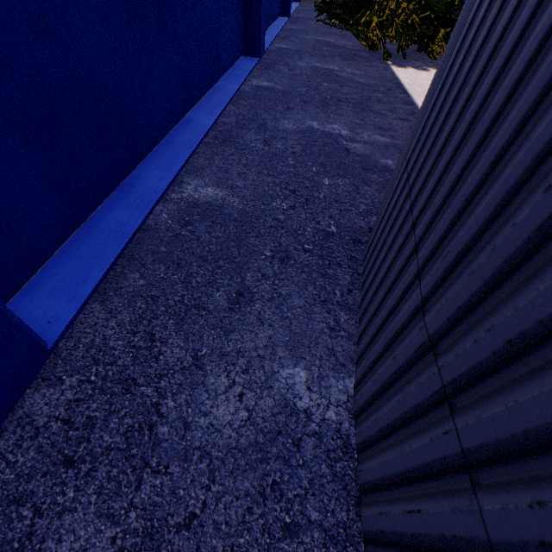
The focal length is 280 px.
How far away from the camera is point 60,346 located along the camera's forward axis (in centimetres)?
190

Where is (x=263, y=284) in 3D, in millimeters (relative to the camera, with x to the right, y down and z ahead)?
(-109, 72, 2412)

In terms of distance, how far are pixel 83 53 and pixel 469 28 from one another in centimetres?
289

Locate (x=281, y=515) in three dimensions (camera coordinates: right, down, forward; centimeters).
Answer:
(3, 122, 141)

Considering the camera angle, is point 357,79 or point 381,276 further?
point 357,79

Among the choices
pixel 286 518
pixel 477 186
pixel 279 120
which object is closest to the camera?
pixel 477 186

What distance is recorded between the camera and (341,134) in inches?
188

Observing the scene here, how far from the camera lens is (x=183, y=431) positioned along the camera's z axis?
162 centimetres

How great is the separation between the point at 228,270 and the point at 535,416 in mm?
2160

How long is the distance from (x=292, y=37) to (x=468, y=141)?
13.2 metres

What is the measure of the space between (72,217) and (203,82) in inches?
165

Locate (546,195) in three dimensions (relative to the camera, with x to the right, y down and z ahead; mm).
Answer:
(630, -188, 644)

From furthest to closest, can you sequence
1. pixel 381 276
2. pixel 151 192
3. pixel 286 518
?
1. pixel 151 192
2. pixel 381 276
3. pixel 286 518

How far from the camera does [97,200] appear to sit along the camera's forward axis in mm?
2799

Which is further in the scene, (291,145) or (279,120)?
(279,120)

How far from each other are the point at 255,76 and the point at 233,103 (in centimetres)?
208

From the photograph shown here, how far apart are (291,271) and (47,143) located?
7.24 feet

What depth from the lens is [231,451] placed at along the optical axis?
1574 millimetres

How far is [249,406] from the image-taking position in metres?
1.74

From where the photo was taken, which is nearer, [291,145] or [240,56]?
[291,145]

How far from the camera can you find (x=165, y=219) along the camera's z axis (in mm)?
2881

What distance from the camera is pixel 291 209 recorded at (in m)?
3.19

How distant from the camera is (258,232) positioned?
2.87 m
